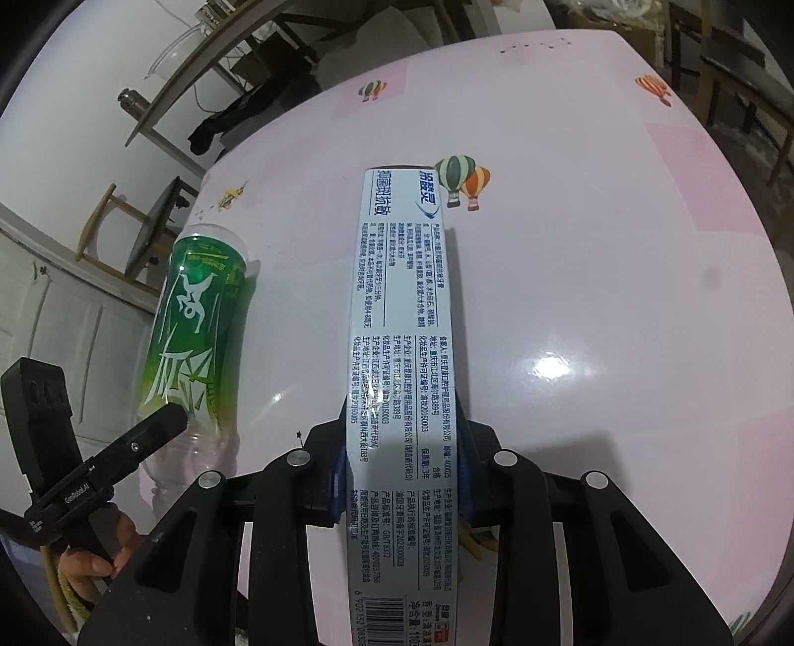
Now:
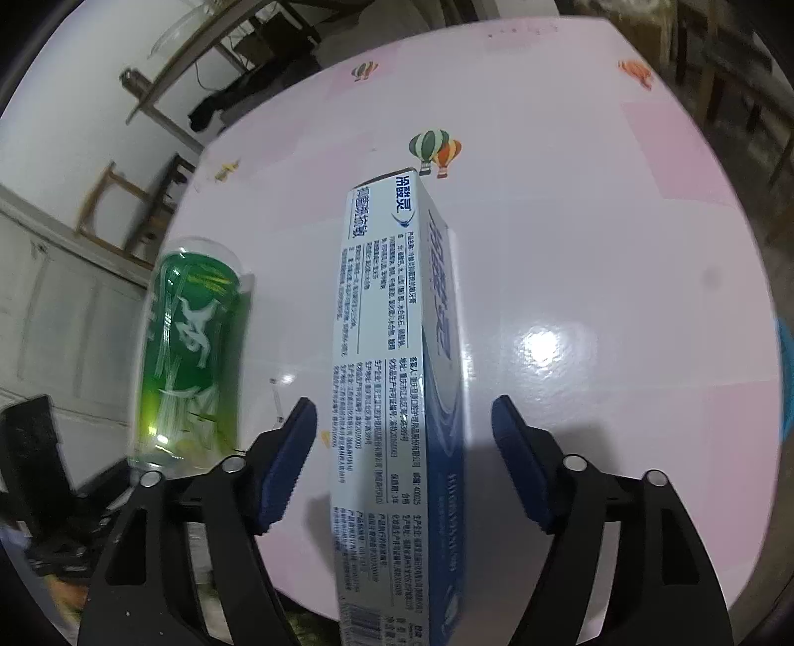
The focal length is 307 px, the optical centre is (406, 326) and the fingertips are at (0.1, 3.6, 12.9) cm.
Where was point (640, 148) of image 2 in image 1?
[669, 170]
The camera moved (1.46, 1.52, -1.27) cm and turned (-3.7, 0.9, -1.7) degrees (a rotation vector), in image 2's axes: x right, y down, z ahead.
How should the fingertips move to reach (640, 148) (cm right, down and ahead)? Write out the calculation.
In image 1: (669, 170)
Lens distortion: too large to triangulate
Depth by eye ≈ 12.0 cm
Right of the camera ≈ 14.3 cm
Down from the camera ≈ -10.9 cm
From the fingertips = (right, down, depth) - fingertips = (14.3, -10.9, 12.0) - (0.1, 3.6, 12.9) = (14.2, -14.5, -0.9) cm
If I closed now, would that point be between the fingertips? no
